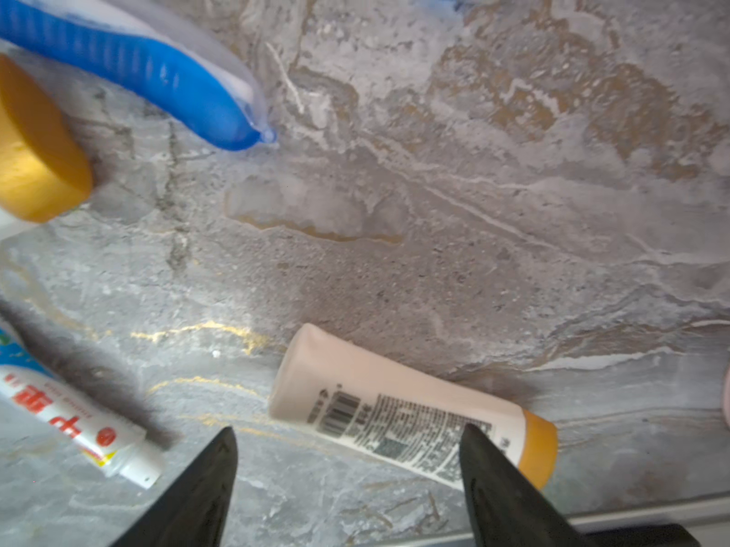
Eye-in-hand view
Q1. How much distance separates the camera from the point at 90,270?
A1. It's 11.4 centimeters away.

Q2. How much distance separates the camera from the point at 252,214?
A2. It's 11.7 centimeters away.

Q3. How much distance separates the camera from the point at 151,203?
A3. It's 11.1 centimeters away.

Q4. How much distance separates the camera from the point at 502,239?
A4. It's 13.3 centimeters away.

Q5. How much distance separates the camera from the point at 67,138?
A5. It's 9.8 centimeters away.

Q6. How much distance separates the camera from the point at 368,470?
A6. It's 15.2 centimeters away.

